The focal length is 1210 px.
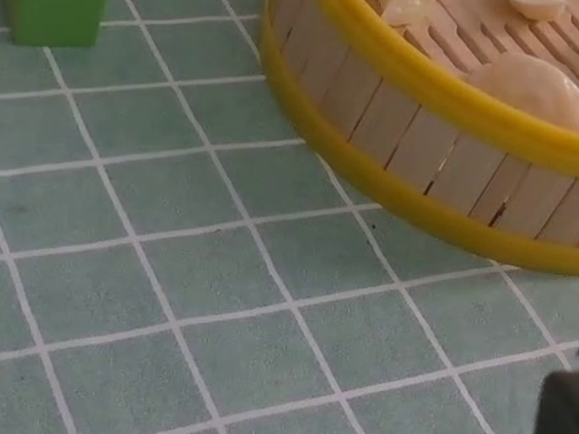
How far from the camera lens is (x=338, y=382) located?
0.43m

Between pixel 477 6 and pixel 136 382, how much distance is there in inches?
10.44

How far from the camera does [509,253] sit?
1.619ft

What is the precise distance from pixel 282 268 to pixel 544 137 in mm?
107

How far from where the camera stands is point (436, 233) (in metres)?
0.49

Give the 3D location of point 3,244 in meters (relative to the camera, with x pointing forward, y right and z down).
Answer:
(0.420, -0.101, 0.010)

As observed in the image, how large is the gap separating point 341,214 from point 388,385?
0.08m

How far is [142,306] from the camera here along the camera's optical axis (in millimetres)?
424

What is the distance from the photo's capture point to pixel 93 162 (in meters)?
0.46

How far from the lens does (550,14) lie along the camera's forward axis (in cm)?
57.5

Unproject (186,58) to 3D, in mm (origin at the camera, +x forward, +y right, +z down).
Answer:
(526, -45, -70)

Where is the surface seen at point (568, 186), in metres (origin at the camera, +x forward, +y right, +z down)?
(0.460, 0.102, -0.012)

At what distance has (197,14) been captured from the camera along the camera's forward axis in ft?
1.80

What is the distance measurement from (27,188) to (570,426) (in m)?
0.35

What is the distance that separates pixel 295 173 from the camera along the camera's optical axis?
0.50m

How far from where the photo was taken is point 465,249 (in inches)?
19.52

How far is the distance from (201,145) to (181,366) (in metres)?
0.11

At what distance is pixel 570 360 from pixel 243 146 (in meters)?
0.15
